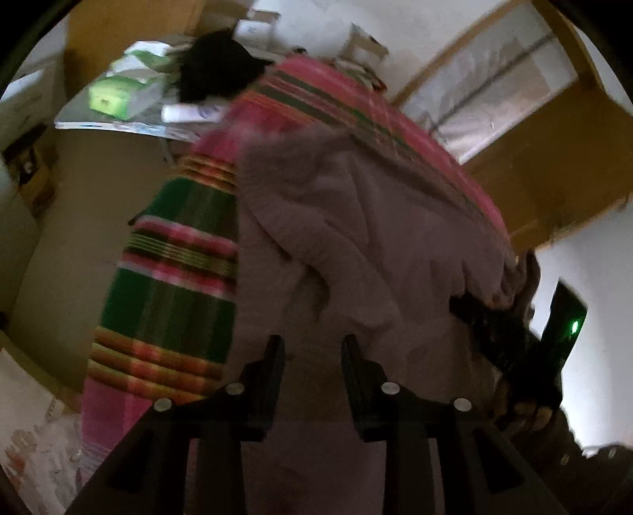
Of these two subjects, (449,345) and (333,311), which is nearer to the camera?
(333,311)

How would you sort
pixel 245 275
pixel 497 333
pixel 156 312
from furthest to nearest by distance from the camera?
pixel 497 333 → pixel 245 275 → pixel 156 312

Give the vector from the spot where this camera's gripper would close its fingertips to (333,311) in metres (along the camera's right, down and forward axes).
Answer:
(0.012, -0.014, 0.018)

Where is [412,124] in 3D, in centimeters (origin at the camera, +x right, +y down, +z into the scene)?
(22.6, -35.1, 44.5)

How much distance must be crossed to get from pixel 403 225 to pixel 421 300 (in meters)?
0.074

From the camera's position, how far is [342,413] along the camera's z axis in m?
0.135

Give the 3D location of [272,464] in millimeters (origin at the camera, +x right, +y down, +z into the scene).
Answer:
(-23, 104, 106)

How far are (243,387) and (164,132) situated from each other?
0.413 m

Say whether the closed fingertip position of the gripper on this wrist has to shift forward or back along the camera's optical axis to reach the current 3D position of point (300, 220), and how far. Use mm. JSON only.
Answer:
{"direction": "forward", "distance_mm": 22}

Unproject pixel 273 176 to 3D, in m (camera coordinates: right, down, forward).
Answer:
(-0.029, -0.071, 0.157)

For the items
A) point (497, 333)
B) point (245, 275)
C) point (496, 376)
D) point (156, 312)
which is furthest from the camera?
point (496, 376)

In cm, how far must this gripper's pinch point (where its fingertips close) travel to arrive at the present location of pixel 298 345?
1.5

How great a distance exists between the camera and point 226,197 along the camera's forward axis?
160 mm

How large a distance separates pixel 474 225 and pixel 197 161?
1.201ft

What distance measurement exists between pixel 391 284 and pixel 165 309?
0.530 feet

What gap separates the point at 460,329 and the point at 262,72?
620 mm

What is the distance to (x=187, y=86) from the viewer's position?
12.09 inches

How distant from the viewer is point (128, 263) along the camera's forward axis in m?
0.115

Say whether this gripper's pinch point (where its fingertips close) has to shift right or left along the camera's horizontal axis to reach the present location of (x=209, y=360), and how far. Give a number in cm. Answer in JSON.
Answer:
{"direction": "left", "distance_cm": 5.9}

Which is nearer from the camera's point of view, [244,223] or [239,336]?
[239,336]

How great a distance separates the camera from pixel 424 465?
0.045 m

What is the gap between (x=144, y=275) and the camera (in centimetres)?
11.7

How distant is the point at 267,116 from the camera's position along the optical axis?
212 millimetres

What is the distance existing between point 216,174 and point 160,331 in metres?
0.119

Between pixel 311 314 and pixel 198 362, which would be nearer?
pixel 198 362

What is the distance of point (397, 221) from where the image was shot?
0.218 metres

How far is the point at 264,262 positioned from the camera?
0.148 m
